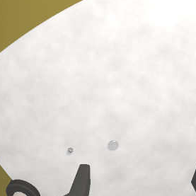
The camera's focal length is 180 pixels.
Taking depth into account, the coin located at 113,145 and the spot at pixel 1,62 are 0.27 metres apart.
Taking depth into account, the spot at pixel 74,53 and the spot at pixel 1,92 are 0.16 metres apart.
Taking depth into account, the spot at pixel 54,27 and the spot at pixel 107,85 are 0.14 metres apart.
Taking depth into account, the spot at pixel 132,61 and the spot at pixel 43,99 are 0.17 metres apart.
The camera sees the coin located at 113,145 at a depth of 0.33 metres.
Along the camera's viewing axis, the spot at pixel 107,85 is 0.30 metres out.
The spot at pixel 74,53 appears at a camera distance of 0.29 metres.
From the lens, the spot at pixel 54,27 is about 0.28 metres away.
